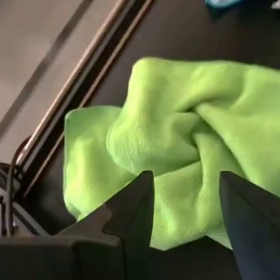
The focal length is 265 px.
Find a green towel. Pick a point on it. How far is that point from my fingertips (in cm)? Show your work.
Where the fingertips would meet: at (187, 181), depth: about 11.0 cm
Green towel: at (217, 126), depth: about 23.7 cm
Ahead = object depth - fingertip depth = 23.7 - 11.0 = 12.7 cm
Right of the fingertips: about 3.9 cm
Down from the fingertips: about -2.7 cm
Distance = sqrt(ahead^2 + right^2 + down^2) = sqrt(12.7^2 + 3.9^2 + (-2.7)^2) = 13.6 cm
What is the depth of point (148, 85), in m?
0.271
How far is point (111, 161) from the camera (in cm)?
29.3
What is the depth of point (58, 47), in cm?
144.3
